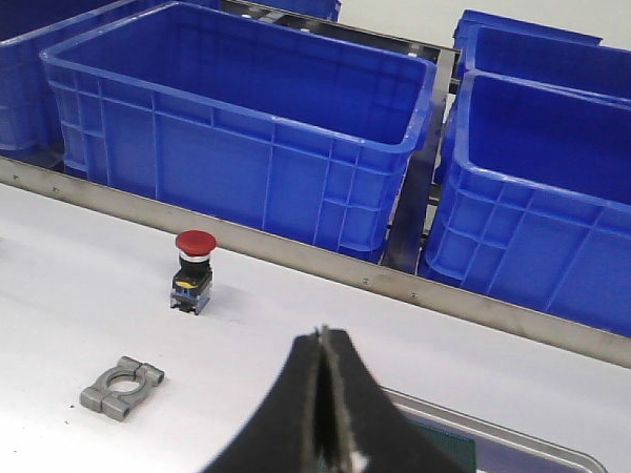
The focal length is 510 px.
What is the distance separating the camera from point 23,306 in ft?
1.558

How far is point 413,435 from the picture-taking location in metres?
0.074

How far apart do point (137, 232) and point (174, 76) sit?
0.337 metres

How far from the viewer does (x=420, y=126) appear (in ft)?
1.773

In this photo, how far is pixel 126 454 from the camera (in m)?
0.368

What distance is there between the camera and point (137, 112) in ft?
1.873

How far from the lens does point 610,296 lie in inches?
20.32

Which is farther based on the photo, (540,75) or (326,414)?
(540,75)

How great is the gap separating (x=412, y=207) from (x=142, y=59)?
45.4 cm

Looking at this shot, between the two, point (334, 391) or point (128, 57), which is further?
point (128, 57)

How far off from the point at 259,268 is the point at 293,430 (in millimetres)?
517

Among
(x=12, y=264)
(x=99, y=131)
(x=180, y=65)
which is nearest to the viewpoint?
(x=12, y=264)

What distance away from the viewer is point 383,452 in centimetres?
7.0

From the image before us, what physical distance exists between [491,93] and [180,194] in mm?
439

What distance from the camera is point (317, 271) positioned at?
594 millimetres

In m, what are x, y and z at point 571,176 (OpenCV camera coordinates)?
(0.366, -0.086, 0.737)

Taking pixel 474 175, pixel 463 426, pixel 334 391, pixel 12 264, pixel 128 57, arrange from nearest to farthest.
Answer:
pixel 334 391
pixel 463 426
pixel 474 175
pixel 12 264
pixel 128 57

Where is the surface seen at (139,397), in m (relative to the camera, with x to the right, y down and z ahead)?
(-0.136, 0.124, 0.402)

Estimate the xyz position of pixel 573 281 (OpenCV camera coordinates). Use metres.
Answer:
(0.259, 0.045, 0.518)

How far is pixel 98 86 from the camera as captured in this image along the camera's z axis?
567 mm

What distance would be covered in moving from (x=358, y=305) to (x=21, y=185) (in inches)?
17.84

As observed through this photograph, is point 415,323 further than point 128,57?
No

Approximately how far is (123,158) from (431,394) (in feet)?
1.413
